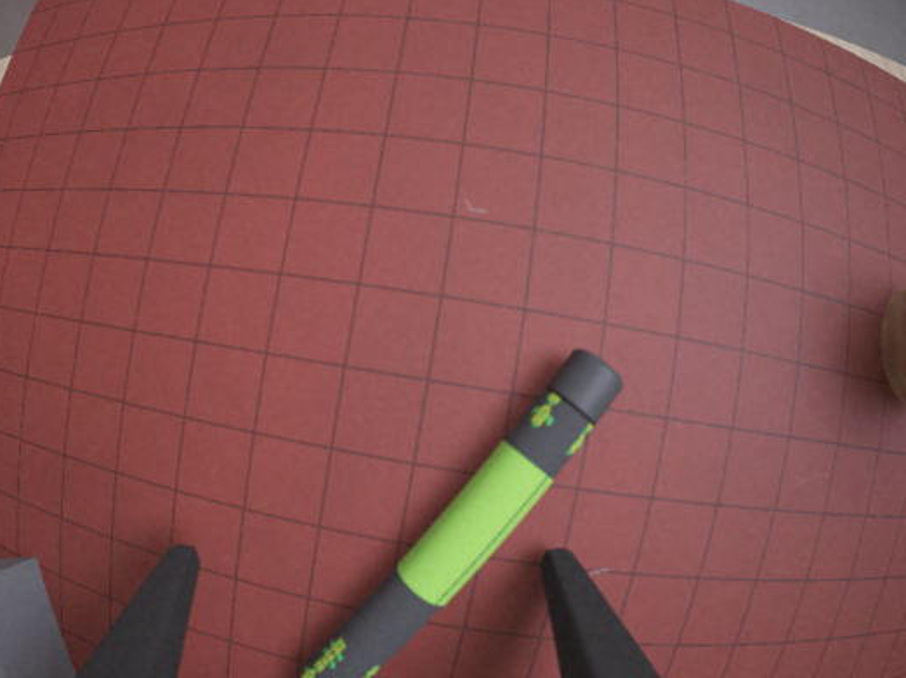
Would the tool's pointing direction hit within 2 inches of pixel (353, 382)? yes
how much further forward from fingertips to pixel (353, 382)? 1.2 inches
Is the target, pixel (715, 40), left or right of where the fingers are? right
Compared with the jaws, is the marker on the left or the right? right
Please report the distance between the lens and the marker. 4.0 inches
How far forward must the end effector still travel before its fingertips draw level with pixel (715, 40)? 3.0 inches
